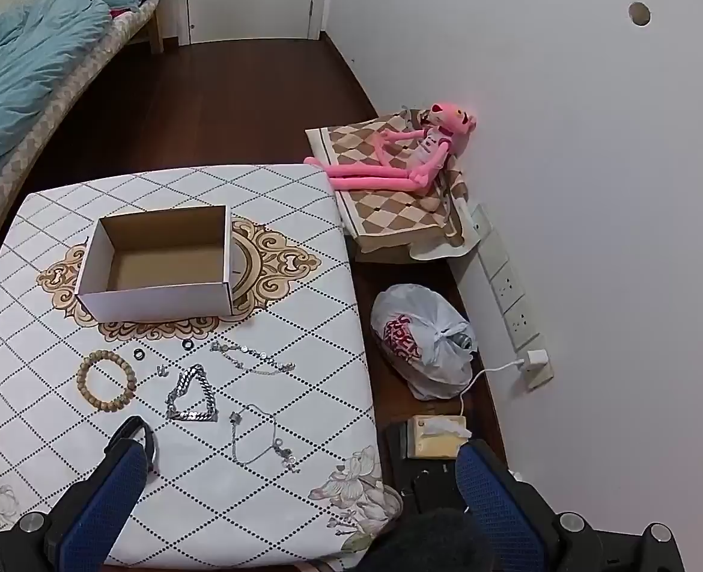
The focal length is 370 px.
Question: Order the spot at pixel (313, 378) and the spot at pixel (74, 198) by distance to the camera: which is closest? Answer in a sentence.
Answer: It looks like the spot at pixel (313, 378) is nearer.

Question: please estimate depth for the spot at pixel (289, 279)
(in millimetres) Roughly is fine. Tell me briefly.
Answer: 476 millimeters.

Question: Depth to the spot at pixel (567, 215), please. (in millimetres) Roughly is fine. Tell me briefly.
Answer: Roughly 595 millimeters from the viewpoint.

